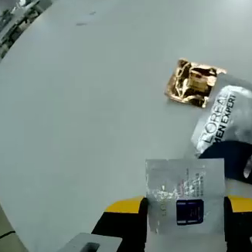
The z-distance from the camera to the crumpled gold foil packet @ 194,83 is 6.8 in.
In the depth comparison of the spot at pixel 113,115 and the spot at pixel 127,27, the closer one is the spot at pixel 113,115.
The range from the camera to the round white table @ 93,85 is 9.0 in.
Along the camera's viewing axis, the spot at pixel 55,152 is 8.4 in out.
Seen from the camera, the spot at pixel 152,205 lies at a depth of 4.7 in.
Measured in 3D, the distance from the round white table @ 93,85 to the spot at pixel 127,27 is 5.2 in.
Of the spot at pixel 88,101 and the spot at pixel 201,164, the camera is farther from the spot at pixel 88,101.
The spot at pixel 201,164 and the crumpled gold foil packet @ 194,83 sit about 4.1 in from each other.
